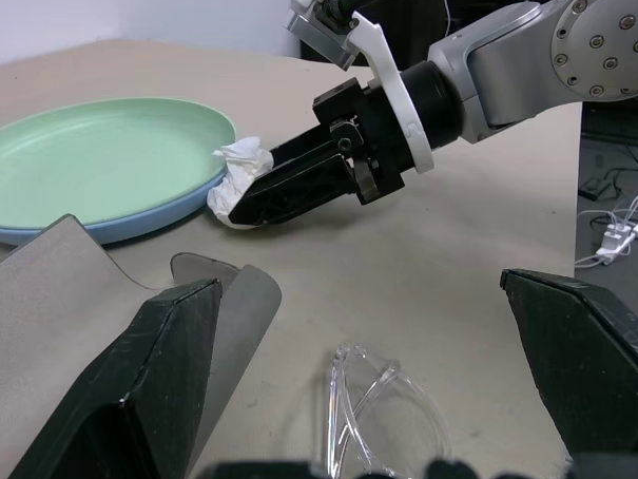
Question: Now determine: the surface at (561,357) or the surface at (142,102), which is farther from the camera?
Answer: surface at (142,102)

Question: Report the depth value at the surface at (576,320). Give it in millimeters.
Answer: 74

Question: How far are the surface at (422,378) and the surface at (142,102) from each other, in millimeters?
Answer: 351

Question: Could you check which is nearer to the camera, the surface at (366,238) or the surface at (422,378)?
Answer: surface at (422,378)

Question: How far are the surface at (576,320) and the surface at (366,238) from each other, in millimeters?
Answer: 192

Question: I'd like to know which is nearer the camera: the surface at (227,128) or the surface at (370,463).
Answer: surface at (370,463)

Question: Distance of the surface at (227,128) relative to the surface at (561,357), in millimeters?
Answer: 322

